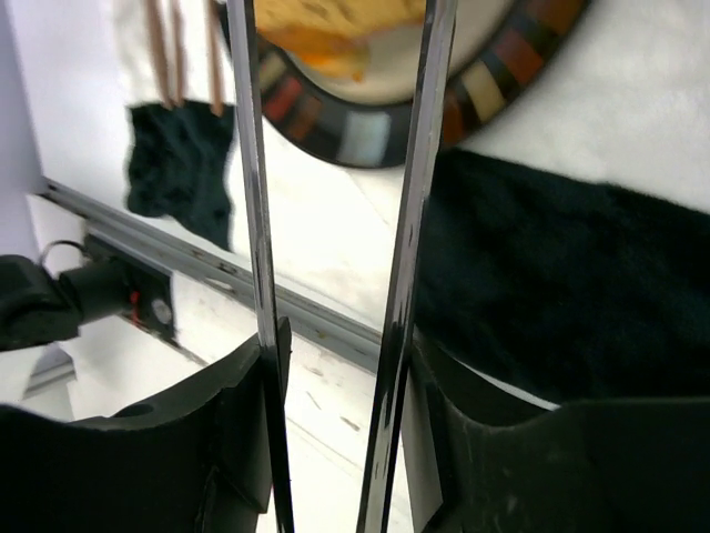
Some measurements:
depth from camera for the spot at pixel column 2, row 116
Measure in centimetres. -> approximately 58.9 centimetres
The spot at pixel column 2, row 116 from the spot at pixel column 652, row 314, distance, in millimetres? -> approximately 764 millimetres
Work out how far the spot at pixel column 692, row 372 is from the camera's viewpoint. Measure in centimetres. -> approximately 16.7 centimetres
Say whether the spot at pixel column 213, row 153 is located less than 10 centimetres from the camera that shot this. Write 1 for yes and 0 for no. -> 0
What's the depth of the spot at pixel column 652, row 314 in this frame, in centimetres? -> approximately 17.1 centimetres
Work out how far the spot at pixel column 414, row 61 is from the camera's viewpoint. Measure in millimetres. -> approximately 201 millimetres
